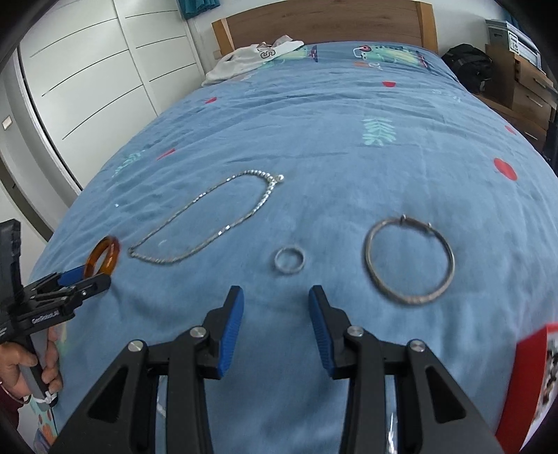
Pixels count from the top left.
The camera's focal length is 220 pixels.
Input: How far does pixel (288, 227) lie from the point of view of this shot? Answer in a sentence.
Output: It's roughly 0.163 m from the lens.
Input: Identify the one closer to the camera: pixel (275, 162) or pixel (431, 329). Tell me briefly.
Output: pixel (431, 329)
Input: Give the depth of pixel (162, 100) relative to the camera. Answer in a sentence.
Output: It's 1.093 m away.
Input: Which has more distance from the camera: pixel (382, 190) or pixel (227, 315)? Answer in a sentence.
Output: It's pixel (382, 190).
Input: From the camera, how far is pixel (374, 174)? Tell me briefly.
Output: About 0.183 m.
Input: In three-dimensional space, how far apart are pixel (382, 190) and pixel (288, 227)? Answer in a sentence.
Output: I'd say 0.090 m.
